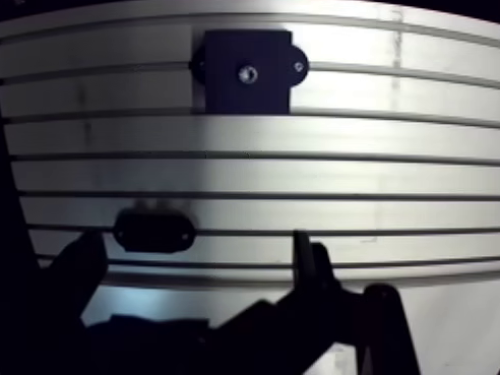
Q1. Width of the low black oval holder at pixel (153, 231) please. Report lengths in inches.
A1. About 2.0 in across.

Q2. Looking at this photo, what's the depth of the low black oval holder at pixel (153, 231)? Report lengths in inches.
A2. That's 17.9 in.

